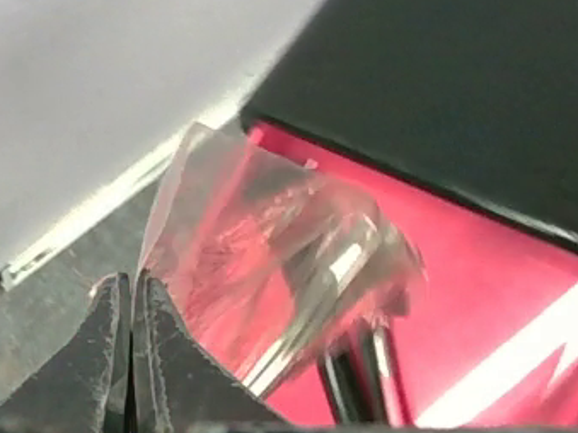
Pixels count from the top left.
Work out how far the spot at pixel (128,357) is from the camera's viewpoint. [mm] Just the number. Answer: 100
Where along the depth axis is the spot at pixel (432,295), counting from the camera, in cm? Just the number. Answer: 30.8
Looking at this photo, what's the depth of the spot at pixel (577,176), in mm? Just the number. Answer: 247
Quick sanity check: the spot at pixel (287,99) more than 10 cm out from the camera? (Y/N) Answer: Y
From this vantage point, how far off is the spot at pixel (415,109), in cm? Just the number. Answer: 28.3
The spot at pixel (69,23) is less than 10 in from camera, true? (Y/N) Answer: N
